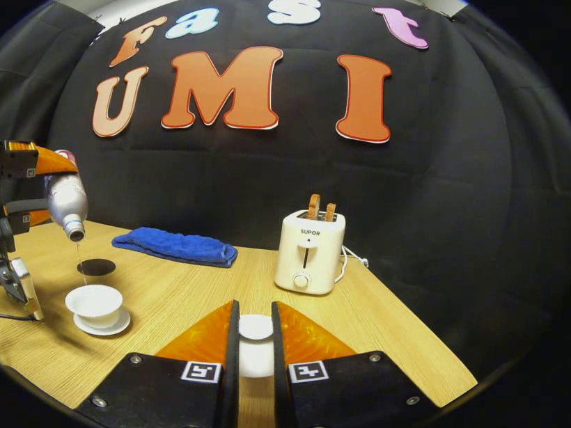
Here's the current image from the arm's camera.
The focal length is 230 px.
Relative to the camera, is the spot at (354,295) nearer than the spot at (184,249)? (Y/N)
Y

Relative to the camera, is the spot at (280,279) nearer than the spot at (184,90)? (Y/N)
Y

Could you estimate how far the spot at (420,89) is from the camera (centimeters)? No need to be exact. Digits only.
44

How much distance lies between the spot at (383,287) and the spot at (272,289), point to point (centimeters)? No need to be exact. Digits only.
25

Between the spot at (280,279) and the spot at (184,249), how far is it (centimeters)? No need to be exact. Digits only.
27

